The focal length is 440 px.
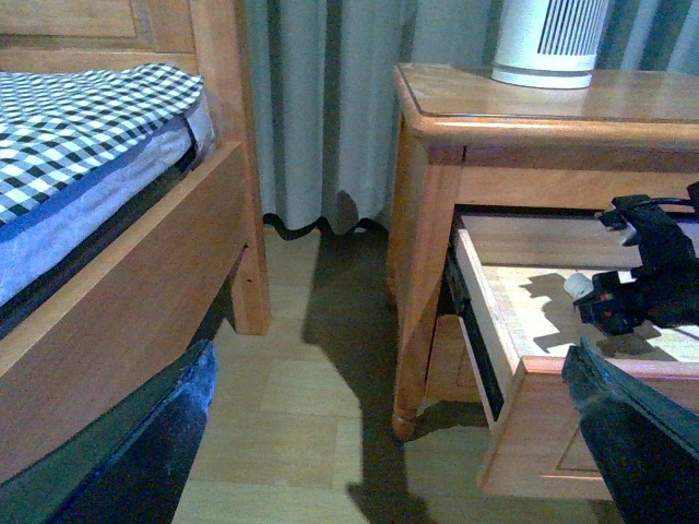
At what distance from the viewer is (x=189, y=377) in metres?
0.086

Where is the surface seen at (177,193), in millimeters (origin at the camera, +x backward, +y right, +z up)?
(-460, -182, 79)

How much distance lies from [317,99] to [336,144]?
0.381 feet

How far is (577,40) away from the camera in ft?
1.675

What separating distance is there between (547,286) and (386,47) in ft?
2.354

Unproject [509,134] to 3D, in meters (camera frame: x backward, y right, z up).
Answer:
(-0.384, 0.142, 0.118)

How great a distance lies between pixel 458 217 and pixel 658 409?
1.290 ft

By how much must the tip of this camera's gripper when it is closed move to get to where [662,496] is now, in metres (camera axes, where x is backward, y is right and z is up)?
(0.027, 0.045, -0.018)

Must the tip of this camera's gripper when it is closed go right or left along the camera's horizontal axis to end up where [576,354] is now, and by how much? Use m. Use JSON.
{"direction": "right", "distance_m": 0.042}

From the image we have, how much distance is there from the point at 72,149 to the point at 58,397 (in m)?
0.183

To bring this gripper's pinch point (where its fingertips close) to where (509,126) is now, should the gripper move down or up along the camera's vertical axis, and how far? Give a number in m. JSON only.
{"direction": "up", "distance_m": 0.147}

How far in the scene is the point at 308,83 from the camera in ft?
3.177

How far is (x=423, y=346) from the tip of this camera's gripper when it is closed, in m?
0.453

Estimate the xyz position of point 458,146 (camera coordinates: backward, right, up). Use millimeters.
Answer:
(-402, 101, 112)

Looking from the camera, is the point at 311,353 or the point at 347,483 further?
the point at 311,353

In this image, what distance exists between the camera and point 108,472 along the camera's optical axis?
0.064 metres

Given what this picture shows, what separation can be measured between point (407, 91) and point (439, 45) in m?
0.454

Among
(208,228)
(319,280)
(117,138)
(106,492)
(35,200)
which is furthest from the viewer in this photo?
(319,280)

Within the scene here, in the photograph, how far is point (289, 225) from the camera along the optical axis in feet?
3.823

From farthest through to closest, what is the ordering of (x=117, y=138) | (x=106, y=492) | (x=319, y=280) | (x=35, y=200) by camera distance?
(x=319, y=280), (x=117, y=138), (x=35, y=200), (x=106, y=492)

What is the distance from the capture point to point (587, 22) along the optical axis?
50.0cm

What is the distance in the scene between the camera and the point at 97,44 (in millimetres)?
578

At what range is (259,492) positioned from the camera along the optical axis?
58.6cm

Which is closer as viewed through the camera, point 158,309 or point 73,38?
point 158,309

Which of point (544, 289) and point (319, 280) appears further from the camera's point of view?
point (319, 280)

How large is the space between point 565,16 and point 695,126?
20.7cm

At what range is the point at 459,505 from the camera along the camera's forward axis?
1.878 feet
